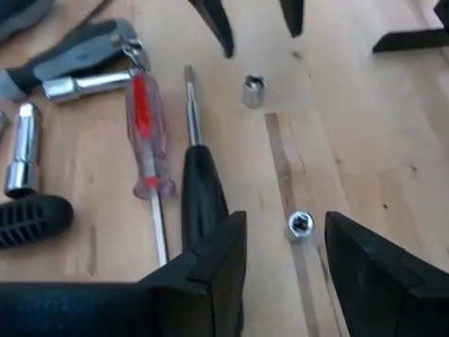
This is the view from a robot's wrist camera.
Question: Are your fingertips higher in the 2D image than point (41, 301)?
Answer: Yes

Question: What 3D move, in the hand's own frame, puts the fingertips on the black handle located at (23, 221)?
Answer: Left 5.3 inches, down 1.0 inches, forward 1.7 inches

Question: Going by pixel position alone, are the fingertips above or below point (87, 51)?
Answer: Below

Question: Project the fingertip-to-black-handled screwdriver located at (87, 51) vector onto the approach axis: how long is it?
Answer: 5.4 inches

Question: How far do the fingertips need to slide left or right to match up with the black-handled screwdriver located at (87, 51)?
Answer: Left 5.3 inches

